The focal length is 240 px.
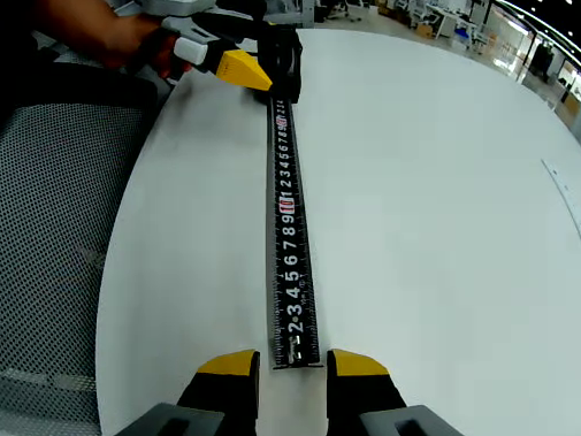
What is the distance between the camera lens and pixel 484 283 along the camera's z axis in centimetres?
13.8

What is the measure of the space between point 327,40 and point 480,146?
1.158 feet

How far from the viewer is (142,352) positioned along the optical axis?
123 millimetres

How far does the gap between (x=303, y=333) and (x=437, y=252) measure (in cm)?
11.3

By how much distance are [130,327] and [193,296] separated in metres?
0.057

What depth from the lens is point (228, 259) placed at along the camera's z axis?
157 millimetres

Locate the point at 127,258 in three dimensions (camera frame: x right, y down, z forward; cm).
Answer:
(-12.8, 3.0, 15.8)

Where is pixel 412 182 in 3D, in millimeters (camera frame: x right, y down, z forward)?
(102, -31, 185)

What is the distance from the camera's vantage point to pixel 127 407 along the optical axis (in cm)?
10.0

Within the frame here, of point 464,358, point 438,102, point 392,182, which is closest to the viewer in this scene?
point 464,358

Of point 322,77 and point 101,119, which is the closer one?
point 101,119

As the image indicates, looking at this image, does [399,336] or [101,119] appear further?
[101,119]

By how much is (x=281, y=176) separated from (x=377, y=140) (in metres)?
0.103

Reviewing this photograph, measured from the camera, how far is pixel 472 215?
0.549 ft

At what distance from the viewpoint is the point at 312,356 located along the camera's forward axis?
11.1 cm

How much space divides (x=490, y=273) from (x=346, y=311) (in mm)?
126

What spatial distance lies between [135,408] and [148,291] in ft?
0.293

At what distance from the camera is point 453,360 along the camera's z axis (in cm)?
11.4

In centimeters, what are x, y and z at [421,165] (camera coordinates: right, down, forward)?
(11.9, -4.9, 19.5)

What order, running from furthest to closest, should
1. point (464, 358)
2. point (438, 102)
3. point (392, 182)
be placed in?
point (438, 102) > point (392, 182) > point (464, 358)

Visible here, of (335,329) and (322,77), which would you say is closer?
(335,329)

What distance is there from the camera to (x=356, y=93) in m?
0.253

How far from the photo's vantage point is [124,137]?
0.236m
